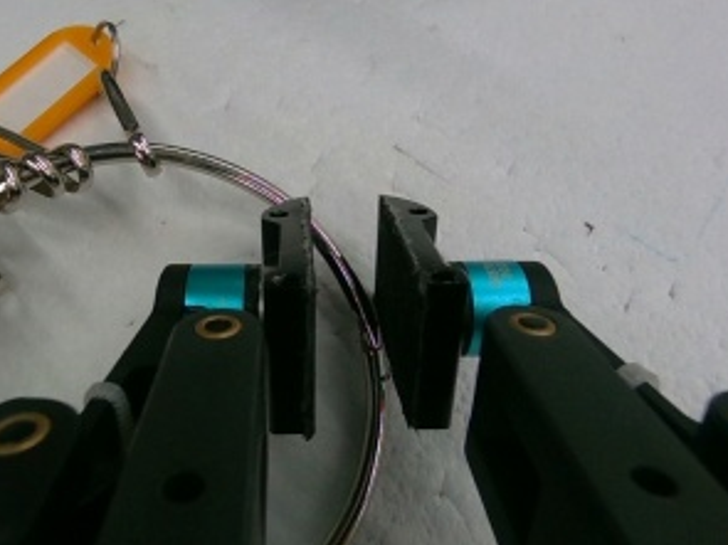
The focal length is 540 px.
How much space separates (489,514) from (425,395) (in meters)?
0.02

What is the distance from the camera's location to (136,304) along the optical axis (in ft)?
0.34

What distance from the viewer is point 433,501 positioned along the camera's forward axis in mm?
94

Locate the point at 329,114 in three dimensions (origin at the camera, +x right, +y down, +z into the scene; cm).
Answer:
(-0.9, -3.9, 13.1)

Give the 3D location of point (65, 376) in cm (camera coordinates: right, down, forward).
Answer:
(-5.7, 2.0, 9.6)

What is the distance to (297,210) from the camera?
8.8cm

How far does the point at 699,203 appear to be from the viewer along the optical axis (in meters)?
0.13

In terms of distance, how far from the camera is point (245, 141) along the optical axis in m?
0.12

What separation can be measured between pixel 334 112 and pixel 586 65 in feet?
0.22

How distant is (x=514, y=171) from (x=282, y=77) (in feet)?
0.20

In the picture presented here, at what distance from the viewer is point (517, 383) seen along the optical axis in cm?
6.3

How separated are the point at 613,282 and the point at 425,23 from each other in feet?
0.28

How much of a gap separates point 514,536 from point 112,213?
9.8 centimetres

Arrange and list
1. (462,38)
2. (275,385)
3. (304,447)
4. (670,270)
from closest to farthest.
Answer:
(275,385), (304,447), (670,270), (462,38)

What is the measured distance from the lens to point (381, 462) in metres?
0.10

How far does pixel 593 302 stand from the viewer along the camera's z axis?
115 mm

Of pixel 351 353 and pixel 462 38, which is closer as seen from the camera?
pixel 351 353

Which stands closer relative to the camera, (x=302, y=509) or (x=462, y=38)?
(x=302, y=509)

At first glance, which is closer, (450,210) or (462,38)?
(450,210)

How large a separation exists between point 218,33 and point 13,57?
0.177 feet

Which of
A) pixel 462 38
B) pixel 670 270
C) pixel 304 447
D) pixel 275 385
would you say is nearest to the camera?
pixel 275 385

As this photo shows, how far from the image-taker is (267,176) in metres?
0.12

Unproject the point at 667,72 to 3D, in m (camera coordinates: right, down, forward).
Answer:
(0.077, -0.052, 0.147)
